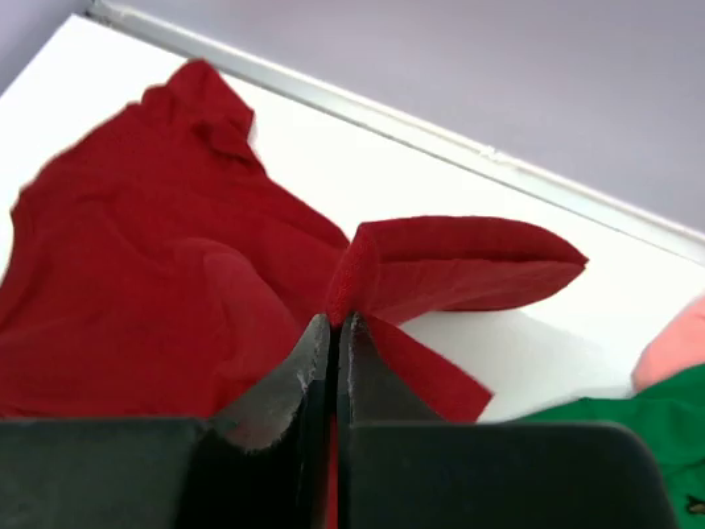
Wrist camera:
does the red t-shirt at (159, 281) exceed 680 millimeters in distance from the camera
Answer: No.
Tell me if the surface at (605, 462) is farther away than the metal rail at (461, 148).
Answer: No.
Could you estimate how far the surface at (140, 344) is from the camera (mm)?
Answer: Approximately 510 millimeters.
depth of the surface at (338, 48)
Use mm.
Answer: Approximately 542 millimeters.
